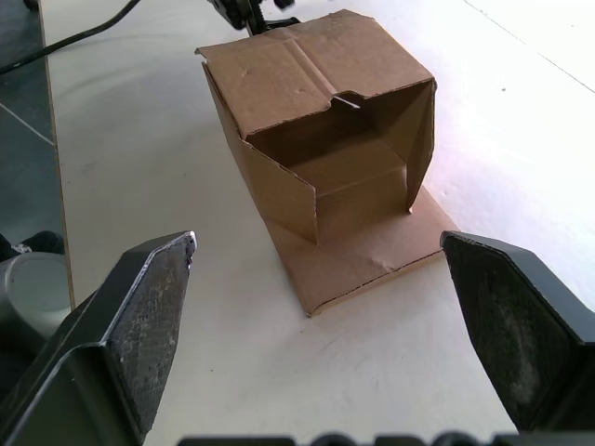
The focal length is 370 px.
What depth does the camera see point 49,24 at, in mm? 331 millimeters
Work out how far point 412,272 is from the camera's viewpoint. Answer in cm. 17.9 centimeters
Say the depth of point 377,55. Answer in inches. 7.2 inches
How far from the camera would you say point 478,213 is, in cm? 20.9 centimeters
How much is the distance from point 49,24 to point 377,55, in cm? 32.4 centimeters
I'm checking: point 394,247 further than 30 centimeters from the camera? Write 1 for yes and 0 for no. 0
